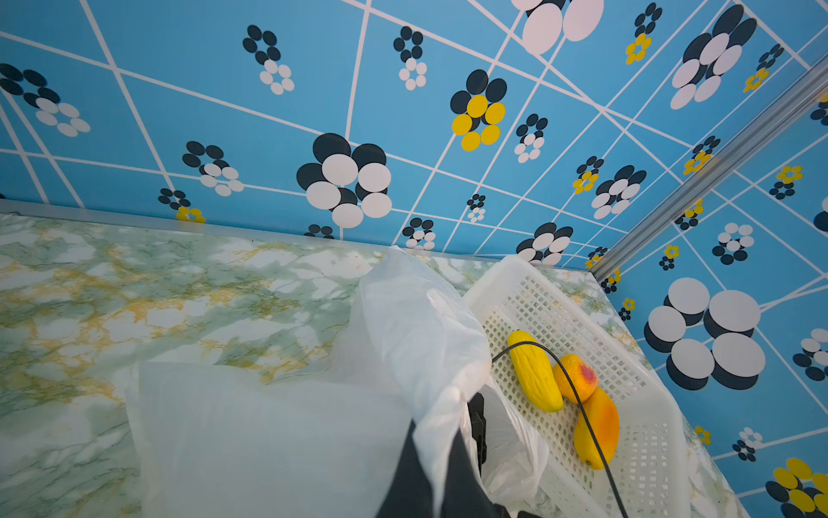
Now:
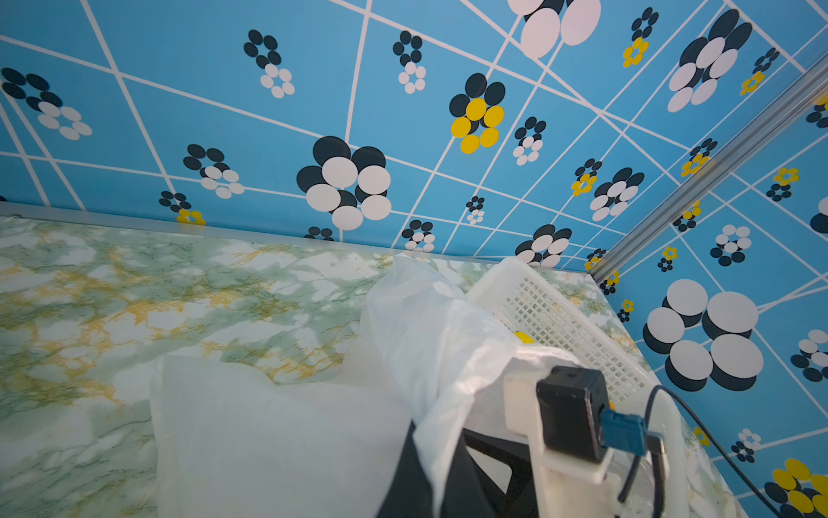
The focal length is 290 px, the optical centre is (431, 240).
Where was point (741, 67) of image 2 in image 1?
[745, 63]
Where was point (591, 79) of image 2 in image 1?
[594, 75]
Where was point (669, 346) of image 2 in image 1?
[670, 345]
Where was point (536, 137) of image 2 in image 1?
[537, 135]
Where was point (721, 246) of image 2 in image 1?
[723, 245]
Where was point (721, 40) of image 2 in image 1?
[725, 36]
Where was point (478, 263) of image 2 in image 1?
[478, 262]
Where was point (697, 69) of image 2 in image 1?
[701, 65]
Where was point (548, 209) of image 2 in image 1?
[550, 207]
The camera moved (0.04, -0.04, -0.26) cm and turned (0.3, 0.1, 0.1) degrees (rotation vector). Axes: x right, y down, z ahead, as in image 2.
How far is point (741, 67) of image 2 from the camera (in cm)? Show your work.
In image 1: (745, 63)
Lens distortion: small, but non-square pixels can throw off triangulation
Depth by eye ≈ 49.3 cm
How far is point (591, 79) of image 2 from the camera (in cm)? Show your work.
In image 1: (594, 75)
Lens distortion: small, but non-square pixels can throw off triangulation
Depth by eye ≈ 45.6 cm
